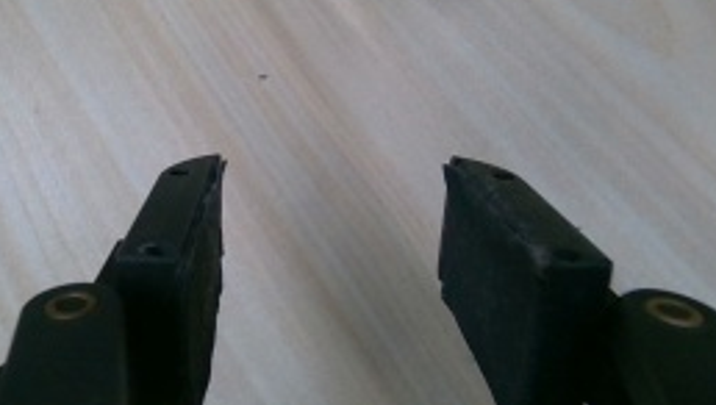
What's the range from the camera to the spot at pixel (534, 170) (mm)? ~155 mm.
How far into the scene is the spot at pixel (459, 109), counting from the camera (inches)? ~6.2 in.
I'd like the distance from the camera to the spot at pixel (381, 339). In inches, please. ~5.8 in.
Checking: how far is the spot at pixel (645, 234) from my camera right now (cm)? ~15.3 cm.
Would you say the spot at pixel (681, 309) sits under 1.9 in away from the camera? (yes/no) No.
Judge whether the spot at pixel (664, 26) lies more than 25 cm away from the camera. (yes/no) No.
